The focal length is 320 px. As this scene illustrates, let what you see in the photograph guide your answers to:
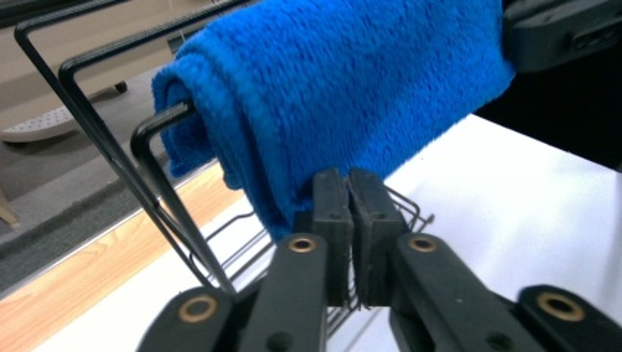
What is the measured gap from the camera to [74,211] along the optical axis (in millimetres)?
1189

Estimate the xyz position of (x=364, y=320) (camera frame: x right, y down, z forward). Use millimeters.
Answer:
(49, 134, 295)

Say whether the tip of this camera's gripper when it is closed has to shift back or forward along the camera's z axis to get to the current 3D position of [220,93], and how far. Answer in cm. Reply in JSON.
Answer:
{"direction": "back", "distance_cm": 1.8}

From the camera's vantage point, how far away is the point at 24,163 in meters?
1.38

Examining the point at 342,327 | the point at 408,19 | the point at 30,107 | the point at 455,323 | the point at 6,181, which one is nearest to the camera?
the point at 455,323

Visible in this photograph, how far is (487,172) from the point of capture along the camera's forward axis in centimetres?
41.6

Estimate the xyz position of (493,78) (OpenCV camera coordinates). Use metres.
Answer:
(0.088, -0.047, 0.152)

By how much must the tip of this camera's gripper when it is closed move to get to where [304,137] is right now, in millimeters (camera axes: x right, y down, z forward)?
(-12, -21, -3)

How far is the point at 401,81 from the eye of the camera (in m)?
0.13

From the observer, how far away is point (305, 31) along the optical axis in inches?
4.14

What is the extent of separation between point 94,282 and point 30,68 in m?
1.02

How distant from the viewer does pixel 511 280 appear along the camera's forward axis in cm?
31.4

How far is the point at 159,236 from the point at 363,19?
370 millimetres

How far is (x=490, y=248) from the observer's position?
0.34 metres

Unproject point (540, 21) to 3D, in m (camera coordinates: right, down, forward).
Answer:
(0.101, -0.068, 0.139)

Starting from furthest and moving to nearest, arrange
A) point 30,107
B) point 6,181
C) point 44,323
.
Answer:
point 6,181
point 30,107
point 44,323

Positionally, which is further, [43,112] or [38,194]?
[38,194]

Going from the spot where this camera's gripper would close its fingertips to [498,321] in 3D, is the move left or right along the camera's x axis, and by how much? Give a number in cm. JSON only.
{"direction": "right", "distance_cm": 1.8}

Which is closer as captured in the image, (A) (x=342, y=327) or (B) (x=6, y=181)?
(A) (x=342, y=327)

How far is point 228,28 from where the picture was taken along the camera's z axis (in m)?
0.10

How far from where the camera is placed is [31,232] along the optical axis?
1138mm

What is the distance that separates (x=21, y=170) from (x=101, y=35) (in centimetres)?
74.0

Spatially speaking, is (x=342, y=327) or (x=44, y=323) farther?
(x=44, y=323)

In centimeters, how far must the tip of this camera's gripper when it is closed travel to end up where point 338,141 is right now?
2.2

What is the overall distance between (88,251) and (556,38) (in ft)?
1.54

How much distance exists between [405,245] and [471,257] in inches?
12.30

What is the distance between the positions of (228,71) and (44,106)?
4.357 feet
